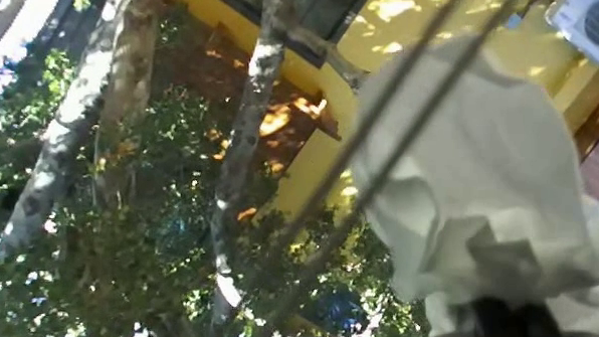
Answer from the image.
1. From where this photo was taken, how far away is point column 493, row 130 (cm)? A rough figure will do. Leave out the unit.
15
2. Depth of point column 425, row 242 from the viewer (cm)? A rough figure will do. Leave out the unit.
15
3. How far into the scene is point column 435, row 197, counting from the camera (cm)? A rough figure will do. Leave out the unit.
15
4. Does point column 429, row 141 lie beyond 30 cm of the camera? Answer yes or no.
No
5. depth of point column 454, row 326
Report lengths in cm. A rough figure will do. Leave out the unit.
15
6. What is the true 3D distance from point column 454, row 326 to point column 429, row 141 (cm)? A rough figure will do. Leave out the unit.
4
7. How far would I have to move to get from point column 414, row 179 to point column 493, row 130 in a straight line (cm)? A rough figure will do. Leave out the unit.
2
8. What's the z-distance of point column 506, row 294 from the camera (cm)? A rough figure will do. Leave out the unit.
15
